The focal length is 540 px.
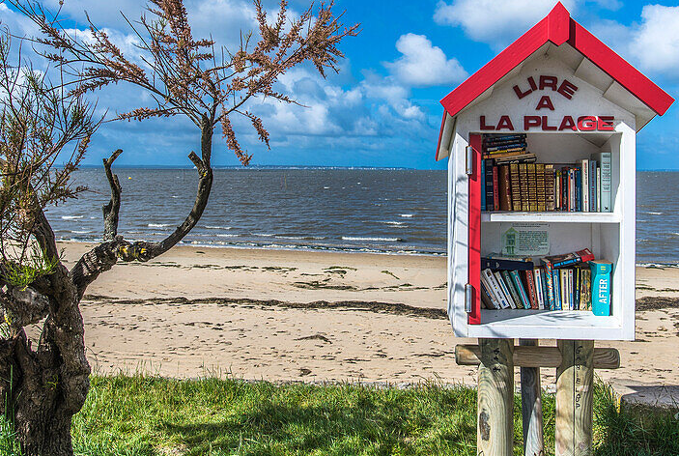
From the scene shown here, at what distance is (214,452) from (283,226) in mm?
27854

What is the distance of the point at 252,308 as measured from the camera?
12327mm

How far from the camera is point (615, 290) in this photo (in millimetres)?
3574

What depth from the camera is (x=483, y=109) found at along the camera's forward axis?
3.44m

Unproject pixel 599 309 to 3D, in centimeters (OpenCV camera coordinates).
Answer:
(176, 54, 367)

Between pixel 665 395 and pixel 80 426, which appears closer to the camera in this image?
pixel 80 426

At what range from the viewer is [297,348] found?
9.20 m

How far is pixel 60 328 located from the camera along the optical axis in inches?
136

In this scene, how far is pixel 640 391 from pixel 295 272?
38.9 ft

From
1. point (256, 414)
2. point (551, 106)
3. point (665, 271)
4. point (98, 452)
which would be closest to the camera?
point (551, 106)

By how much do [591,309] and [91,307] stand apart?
36.6ft

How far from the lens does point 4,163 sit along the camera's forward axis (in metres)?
2.64

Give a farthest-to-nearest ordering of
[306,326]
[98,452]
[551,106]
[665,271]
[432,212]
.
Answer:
[432,212] > [665,271] > [306,326] > [98,452] > [551,106]

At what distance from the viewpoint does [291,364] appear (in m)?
8.29

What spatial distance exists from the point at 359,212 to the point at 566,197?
123 ft

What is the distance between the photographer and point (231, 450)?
4813 millimetres

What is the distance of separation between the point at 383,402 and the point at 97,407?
2.86 metres

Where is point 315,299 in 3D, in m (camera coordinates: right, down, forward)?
(-0.57, 1.70, 13.28)

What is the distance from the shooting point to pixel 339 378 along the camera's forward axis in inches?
298

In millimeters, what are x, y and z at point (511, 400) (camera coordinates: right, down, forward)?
(1156, 1146, 3710)

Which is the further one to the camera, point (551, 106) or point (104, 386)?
point (104, 386)

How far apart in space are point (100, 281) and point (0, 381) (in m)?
12.6

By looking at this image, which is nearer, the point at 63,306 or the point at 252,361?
the point at 63,306
